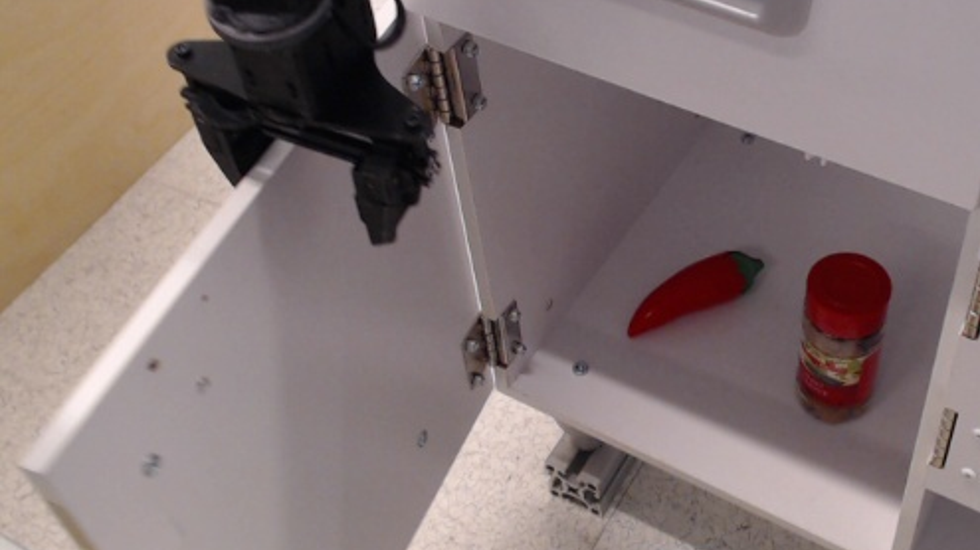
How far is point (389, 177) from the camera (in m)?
0.422
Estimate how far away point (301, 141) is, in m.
0.441
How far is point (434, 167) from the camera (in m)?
0.435
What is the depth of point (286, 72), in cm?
39.8
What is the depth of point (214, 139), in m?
0.445
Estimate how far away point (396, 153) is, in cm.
42.3
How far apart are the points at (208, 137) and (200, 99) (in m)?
0.015
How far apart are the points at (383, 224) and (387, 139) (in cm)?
4.6
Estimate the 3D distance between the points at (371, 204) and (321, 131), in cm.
3.2
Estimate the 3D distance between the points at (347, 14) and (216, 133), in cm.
7.3
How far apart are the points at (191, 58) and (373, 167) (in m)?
0.078
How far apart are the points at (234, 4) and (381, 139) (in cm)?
7.1
